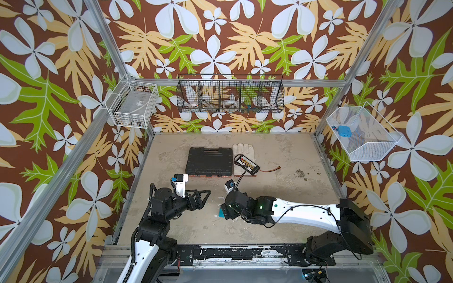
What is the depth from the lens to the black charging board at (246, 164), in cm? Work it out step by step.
Opposite edges: (234, 156), (257, 171)
True span ≈ 16.7 cm
Apparent span = √((257 − 234)² + (171 − 156)²) = 27 px
Focal length ≈ 170 px
Distance = focal length × true span / apparent span = 170 × 16.7 / 27 = 105.1 cm
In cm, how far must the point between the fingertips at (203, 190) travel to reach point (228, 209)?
13.6
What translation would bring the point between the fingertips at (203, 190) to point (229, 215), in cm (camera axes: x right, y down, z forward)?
11.0, 8.7, -5.5
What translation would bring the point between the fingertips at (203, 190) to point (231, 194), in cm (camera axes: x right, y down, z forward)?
11.4, -1.6, -13.1
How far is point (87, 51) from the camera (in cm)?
68.2
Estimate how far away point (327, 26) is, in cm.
76.2
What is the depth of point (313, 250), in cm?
63.1
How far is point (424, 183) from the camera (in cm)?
57.2
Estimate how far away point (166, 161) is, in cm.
107.9
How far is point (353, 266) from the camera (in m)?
0.74
